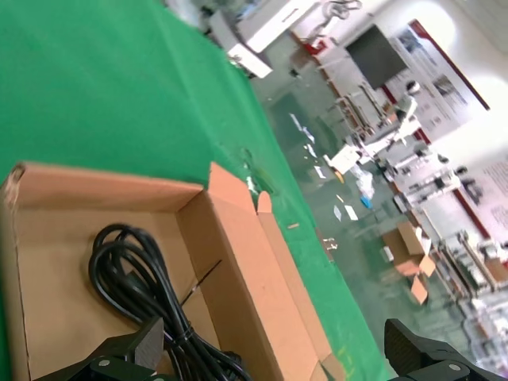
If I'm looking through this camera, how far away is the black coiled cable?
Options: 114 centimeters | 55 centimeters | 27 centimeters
27 centimeters
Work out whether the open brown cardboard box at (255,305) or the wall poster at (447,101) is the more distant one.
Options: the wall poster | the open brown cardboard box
the wall poster
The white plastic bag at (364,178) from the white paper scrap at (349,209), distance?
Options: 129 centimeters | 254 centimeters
129 centimeters
